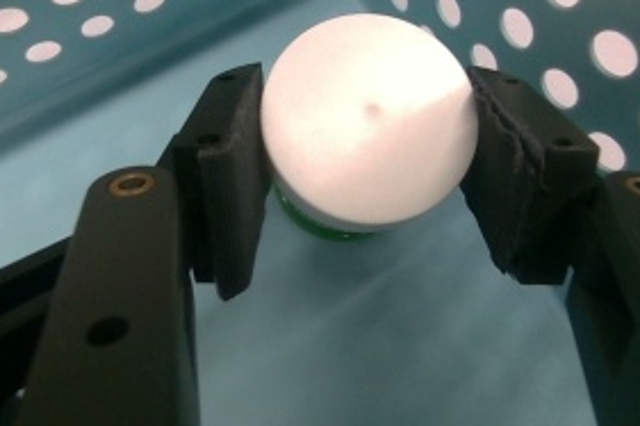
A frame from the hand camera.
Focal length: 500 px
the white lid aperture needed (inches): 1.5
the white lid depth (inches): 3.3
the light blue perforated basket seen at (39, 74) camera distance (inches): 5.2
